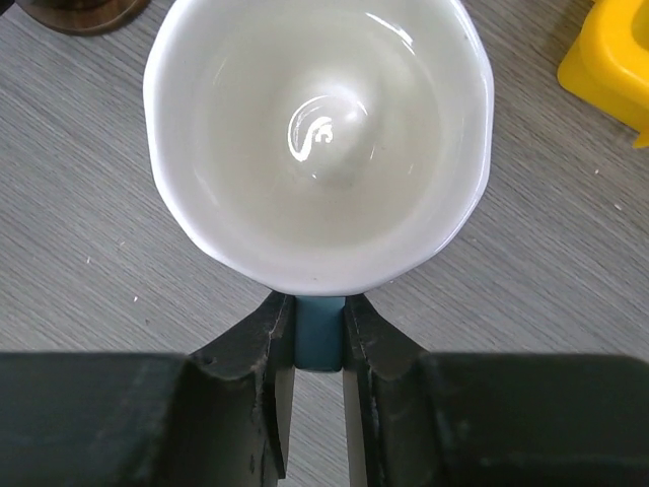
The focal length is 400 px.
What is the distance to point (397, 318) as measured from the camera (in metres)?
0.218

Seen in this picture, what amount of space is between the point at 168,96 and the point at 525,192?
0.589 ft

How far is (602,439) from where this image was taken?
0.030 m

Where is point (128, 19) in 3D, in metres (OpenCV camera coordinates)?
(-0.103, -0.116, 0.205)

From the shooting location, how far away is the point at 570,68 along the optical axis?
0.601 ft

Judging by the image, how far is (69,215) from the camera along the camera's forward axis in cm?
22.2

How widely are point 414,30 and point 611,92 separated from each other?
0.405ft

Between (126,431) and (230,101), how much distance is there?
9.5cm

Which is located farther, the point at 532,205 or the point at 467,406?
the point at 532,205

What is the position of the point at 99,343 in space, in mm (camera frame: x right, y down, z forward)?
(-132, 59, 230)

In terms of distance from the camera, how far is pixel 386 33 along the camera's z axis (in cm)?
10.5

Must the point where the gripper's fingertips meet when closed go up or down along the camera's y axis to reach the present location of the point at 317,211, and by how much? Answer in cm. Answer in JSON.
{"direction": "up", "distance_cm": 2.7}

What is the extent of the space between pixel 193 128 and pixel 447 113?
0.069m

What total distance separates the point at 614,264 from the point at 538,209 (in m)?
0.050

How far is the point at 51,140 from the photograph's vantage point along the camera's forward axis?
21.8 cm

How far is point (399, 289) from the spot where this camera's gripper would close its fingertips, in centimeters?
8.0

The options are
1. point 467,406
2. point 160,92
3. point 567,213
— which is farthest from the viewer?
point 567,213

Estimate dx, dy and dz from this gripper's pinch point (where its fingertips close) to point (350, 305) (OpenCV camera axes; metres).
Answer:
(0.010, 0.000, -0.036)

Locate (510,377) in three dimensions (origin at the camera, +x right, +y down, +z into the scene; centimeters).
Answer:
(1.5, 1.1, 3.3)

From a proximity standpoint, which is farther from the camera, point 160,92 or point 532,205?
point 532,205

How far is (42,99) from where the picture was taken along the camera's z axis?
216 mm

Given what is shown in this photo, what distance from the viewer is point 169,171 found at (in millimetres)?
103

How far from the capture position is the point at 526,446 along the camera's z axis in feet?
0.096

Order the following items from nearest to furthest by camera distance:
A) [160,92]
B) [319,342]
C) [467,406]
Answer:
[467,406], [160,92], [319,342]

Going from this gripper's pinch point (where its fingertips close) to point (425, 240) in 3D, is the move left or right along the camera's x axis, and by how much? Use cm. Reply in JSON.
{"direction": "right", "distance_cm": 2.9}

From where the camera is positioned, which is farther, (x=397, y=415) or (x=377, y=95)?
(x=377, y=95)

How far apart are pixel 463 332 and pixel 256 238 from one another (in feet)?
0.499
